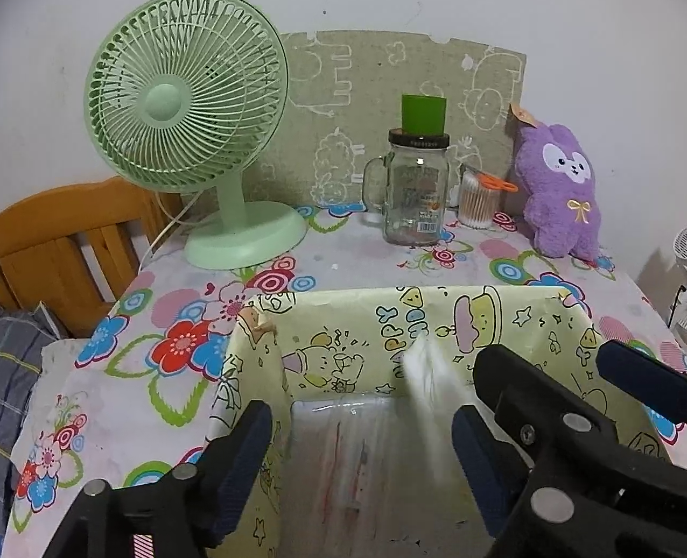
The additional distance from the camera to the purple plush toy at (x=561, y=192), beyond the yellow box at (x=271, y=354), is 7.7 inches.
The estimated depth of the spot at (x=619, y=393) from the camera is 4.4 inches.
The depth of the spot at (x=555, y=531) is 1.1 inches.
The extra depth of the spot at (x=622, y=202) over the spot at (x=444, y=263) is 4.0 inches.
